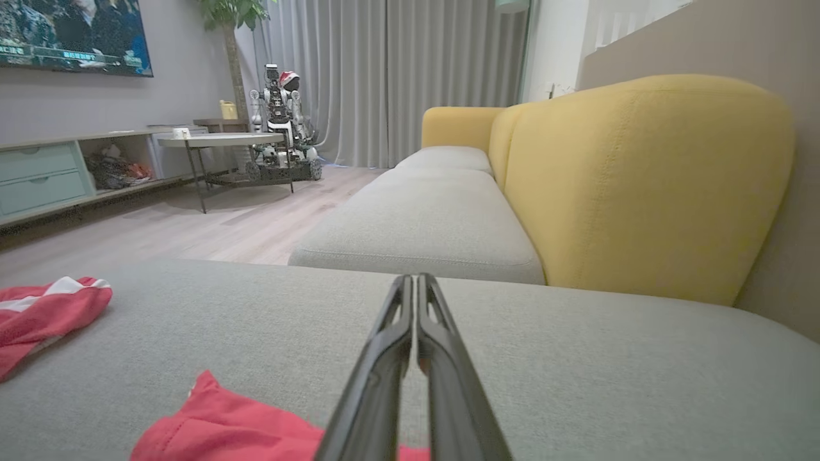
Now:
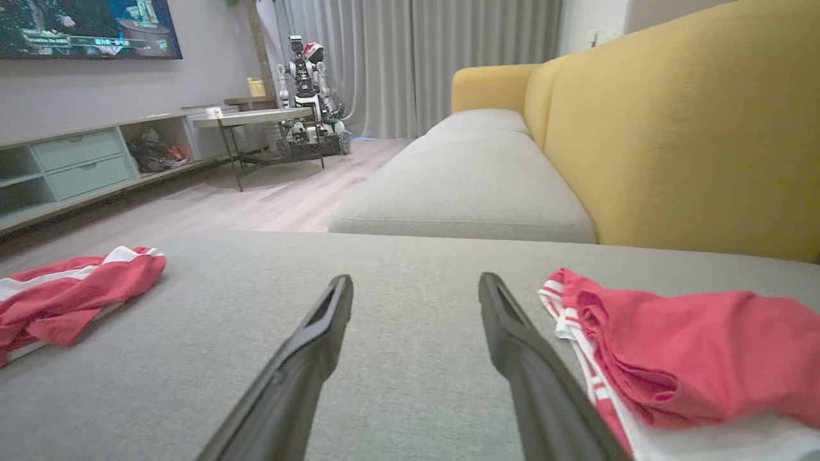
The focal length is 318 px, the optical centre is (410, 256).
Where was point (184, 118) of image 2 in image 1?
[150, 136]
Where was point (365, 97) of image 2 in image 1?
[339, 126]
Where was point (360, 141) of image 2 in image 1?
[332, 168]
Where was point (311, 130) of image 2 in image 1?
[282, 155]
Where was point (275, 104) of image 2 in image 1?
[247, 127]
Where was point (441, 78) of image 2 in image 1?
[413, 113]
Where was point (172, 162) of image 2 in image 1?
[132, 180]
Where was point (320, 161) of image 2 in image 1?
[290, 186]
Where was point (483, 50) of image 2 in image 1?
[453, 90]
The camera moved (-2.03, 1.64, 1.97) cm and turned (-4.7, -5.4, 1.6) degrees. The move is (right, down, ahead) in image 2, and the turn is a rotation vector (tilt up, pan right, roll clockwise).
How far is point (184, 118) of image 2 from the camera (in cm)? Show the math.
Same point in image 1: (150, 136)
Lens distortion: small
Corrected for the turn = (150, 136) rotated by (4.7, 5.4, -1.6) degrees = (186, 122)
Parallax in y = 122 - 118 = 4 px, too small to triangulate
Estimated depth ≈ 216.9 cm
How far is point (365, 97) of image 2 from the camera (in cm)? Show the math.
Same point in image 1: (339, 126)
Lens distortion: small
Corrected for the turn = (339, 126) rotated by (4.7, 5.4, -1.6) degrees = (364, 99)
Parallax in y = 99 - 97 = 2 px, too small to triangulate
Estimated depth ≈ 364.0 cm
